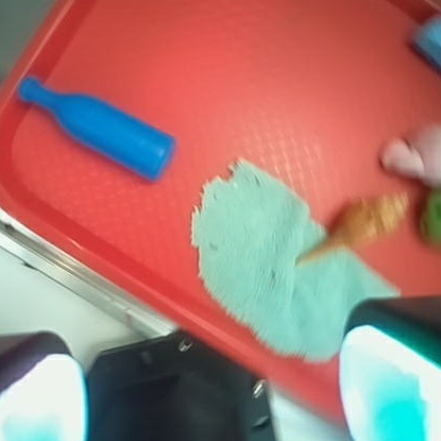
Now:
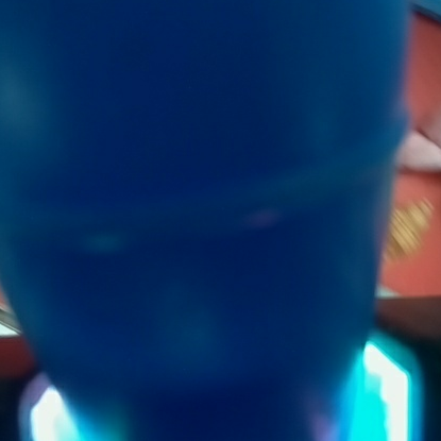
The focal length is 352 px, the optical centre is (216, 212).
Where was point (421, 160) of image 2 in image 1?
[406, 166]
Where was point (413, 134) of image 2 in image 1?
[398, 145]
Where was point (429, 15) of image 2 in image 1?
[425, 56]
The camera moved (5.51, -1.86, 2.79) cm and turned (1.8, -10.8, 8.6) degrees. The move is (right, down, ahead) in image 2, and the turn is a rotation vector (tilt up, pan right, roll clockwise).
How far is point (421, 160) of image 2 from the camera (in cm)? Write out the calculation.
Same point in image 1: (406, 166)
Lens distortion: too large to triangulate
Depth by eye ~ 18.0 cm
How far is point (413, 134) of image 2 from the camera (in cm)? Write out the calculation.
Same point in image 1: (398, 145)
Lens distortion: too large to triangulate
Depth by eye ~ 18.9 cm
